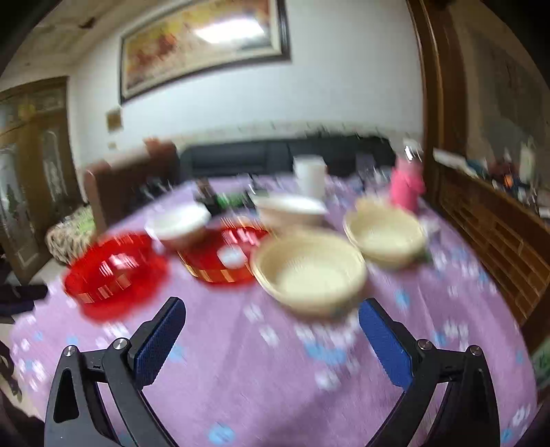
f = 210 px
Check which of the spot at pixel (420, 275) and the spot at pixel (348, 372) is farther from the camera.
The spot at pixel (420, 275)
Tell me how far into the scene the spot at pixel (415, 147) sits, measured from the camera. No need to be exact.
376 millimetres
From the camera, how far is the spot at pixel (202, 110)? No need to be exact.
1629 millimetres
Please tell me the depth of the spot at pixel (377, 220) as seen from the camera. No need to be exact.
385 millimetres
How far does the spot at pixel (415, 147) sit from the spot at pixel (348, 372)? No need to be exact.
480 millimetres
